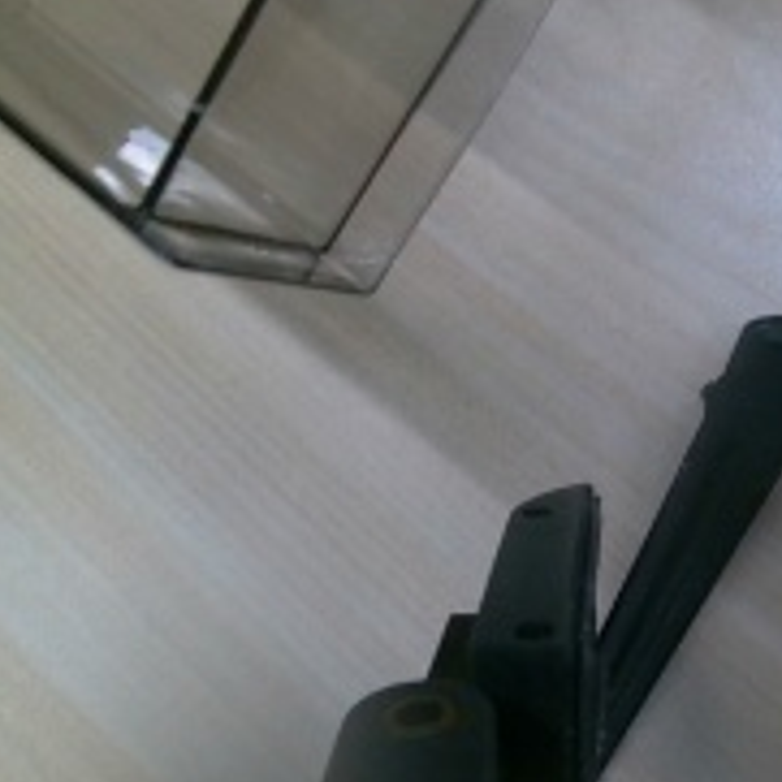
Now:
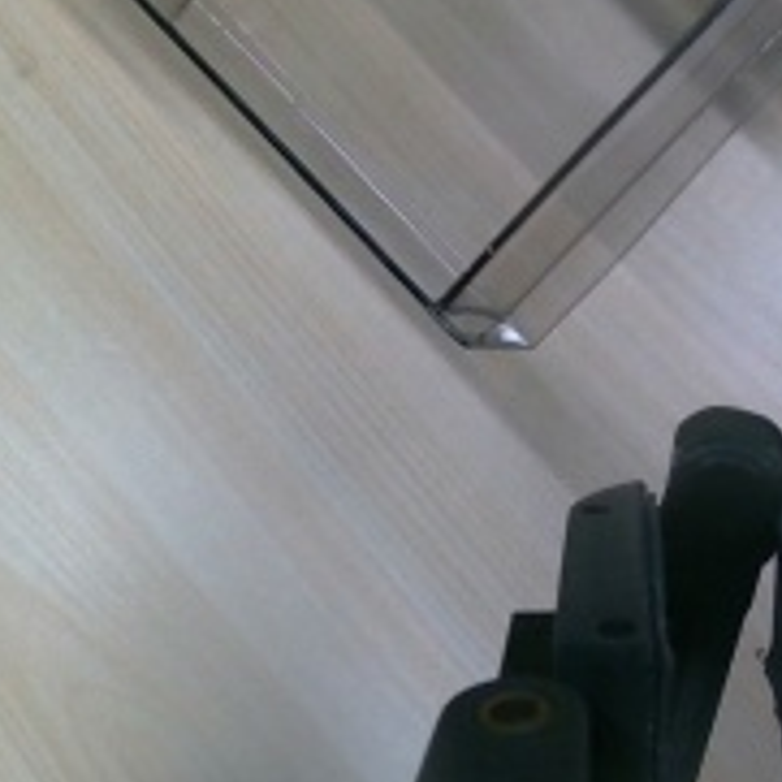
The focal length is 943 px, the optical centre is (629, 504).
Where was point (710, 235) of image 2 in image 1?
[634, 125]
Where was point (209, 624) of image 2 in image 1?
[79, 735]
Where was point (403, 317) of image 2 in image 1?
[254, 304]
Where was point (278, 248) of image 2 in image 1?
[97, 243]
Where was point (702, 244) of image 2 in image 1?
[624, 138]
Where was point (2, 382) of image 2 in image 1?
out of view
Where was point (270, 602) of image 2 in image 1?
[147, 699]
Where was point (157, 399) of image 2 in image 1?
out of view
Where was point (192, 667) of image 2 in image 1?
out of view
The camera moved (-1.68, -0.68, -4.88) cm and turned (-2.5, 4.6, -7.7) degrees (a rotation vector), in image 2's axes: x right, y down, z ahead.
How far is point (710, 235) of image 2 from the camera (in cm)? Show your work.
Same point in image 1: (634, 125)
Lens distortion: small
With the camera's turn undone = (634, 125) rotated by (2.5, -4.6, 7.7) degrees = (612, 75)
Parallax in y = 75 - 235 = -160 px
Pixels from centre = 75 - 504 = -429 px
Depth = (focal length · move down - pixels from centre · move ahead) / parallax = (943 · (-0.68) - (-429) · (-4.88)) / (-160) = (-641.24 - 2093.52) / (-160) = -2734.76 / (-160) = 17.1 cm
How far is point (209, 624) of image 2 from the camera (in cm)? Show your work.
Same point in image 1: (79, 735)
Lens distortion: small
With the camera's turn undone = (79, 735) rotated by (2.5, -4.6, 7.7) degrees = (-47, 619)
Parallax in x = -47 - 209 = -256 px
Pixels from centre = -47 - 629 = -676 px
Depth = (focal length · move right - pixels from centre · move ahead) / parallax = (943 · (-1.68) - (-676) · (-4.88)) / (-256) = (-1584.24 - 3298.88) / (-256) = -4883.12 / (-256) = 19.1 cm
